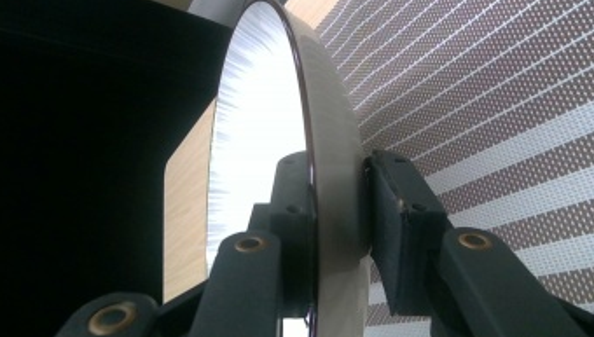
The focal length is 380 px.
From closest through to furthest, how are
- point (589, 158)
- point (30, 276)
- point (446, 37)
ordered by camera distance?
point (589, 158) → point (446, 37) → point (30, 276)

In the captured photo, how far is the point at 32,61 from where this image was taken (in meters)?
1.215

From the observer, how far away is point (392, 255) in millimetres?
79

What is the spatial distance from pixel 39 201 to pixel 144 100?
18.15 inches

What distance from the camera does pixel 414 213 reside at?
72mm

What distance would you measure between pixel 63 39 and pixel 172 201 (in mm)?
983

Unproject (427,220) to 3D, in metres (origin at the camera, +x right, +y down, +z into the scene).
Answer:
(0.025, 0.010, 0.073)

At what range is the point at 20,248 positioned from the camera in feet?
3.620

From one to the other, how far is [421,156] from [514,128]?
0.050 meters

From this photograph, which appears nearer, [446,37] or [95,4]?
[446,37]

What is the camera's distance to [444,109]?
0.629 ft

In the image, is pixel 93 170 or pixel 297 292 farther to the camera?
pixel 93 170

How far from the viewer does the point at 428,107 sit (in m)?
0.200

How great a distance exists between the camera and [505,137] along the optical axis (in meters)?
0.164

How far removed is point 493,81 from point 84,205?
1321 mm

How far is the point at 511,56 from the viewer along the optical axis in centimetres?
16.4

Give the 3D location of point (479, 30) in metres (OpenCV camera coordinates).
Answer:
(0.089, -0.067, 0.178)

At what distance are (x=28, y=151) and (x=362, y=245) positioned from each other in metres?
1.395

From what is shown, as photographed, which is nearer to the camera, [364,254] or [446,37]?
[364,254]

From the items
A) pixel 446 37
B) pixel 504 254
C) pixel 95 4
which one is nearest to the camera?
pixel 504 254

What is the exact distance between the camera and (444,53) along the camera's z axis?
195 millimetres

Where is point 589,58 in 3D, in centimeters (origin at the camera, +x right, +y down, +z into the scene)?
(11.1, -4.2, 13.9)

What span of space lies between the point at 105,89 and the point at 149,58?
7.28 inches
